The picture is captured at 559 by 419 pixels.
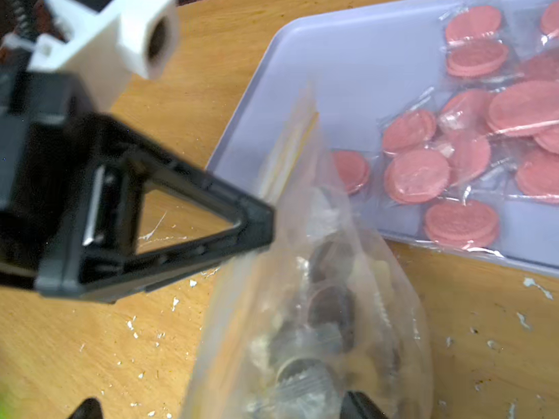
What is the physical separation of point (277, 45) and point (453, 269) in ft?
1.149

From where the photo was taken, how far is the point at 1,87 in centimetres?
9.3

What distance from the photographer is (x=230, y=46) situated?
1.775 ft

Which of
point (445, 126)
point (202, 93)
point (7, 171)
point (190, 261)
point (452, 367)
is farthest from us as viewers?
point (202, 93)

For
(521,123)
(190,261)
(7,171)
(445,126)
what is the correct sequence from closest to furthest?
1. (7,171)
2. (190,261)
3. (521,123)
4. (445,126)

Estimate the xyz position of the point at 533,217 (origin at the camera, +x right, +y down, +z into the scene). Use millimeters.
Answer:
(171, 6, 276)

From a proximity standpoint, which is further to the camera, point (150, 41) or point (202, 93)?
point (202, 93)

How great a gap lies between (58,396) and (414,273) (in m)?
0.371

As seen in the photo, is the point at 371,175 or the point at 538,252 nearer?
the point at 538,252

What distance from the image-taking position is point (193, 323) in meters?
0.321

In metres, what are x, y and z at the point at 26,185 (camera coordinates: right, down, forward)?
(-0.074, -0.007, 0.088)

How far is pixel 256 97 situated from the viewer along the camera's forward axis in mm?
448

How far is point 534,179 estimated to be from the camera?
0.280 meters

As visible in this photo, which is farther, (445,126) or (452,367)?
(445,126)

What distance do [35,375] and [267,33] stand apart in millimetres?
528

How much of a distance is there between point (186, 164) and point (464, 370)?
221 mm

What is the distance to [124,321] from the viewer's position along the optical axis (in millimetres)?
348

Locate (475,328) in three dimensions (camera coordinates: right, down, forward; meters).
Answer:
(0.126, 0.074, 0.254)

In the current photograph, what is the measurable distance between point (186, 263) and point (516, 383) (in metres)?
0.219

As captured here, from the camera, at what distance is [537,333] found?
24.4 centimetres

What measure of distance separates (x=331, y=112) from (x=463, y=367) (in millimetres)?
249

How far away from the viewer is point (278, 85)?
0.444 m

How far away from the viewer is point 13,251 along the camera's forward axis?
9.5 cm
